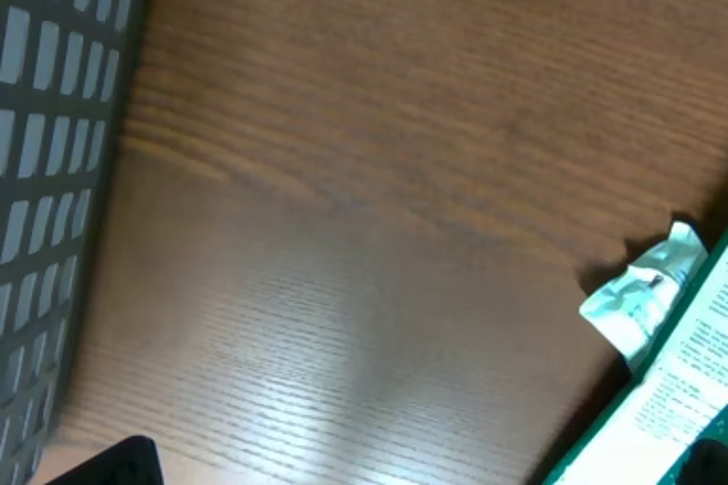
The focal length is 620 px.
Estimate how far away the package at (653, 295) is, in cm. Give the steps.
Actual span ≈ 7.6 cm
Endpoints: (607, 337), (704, 250)
Span in pixels = √((704 − 607)² + (337 − 250)²) = 130 px
Depth = focal length × actual span / span in pixels = 620 × 7.6 / 130 = 36.2 cm
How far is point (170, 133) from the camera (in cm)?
36.6
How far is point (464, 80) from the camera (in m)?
0.362
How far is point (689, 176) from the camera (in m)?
0.371
